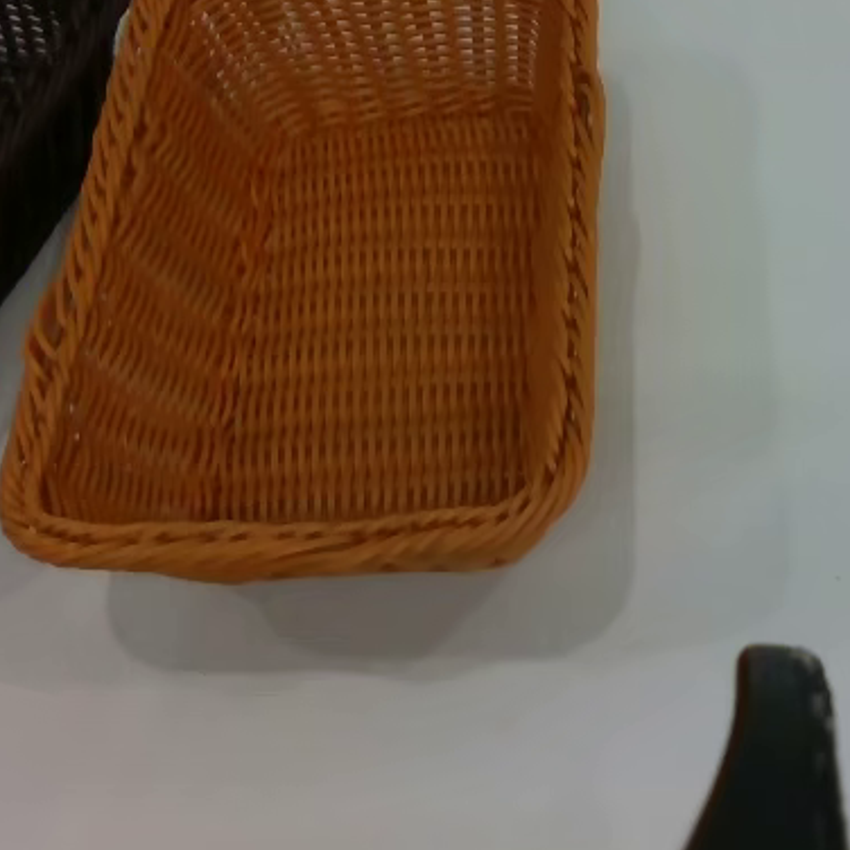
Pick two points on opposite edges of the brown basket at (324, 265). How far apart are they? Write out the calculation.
Physical size: about 20.2 cm
Edge pixels: (78, 217), (595, 269)
Apparent size = sqrt((595 - 78)^2 + (269 - 217)^2) = 520 px
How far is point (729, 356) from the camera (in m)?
0.563
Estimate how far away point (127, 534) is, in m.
0.440
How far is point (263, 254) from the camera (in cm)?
60.9
